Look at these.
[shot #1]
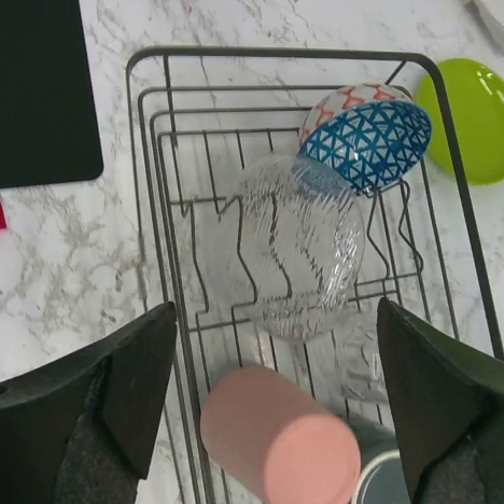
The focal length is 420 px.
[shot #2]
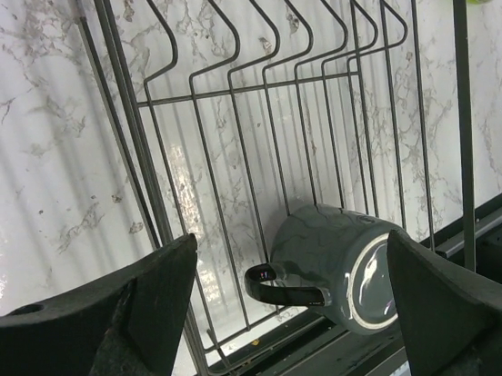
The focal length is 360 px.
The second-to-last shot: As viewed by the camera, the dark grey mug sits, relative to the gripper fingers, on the right.
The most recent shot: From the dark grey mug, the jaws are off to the left as seen in the photo.
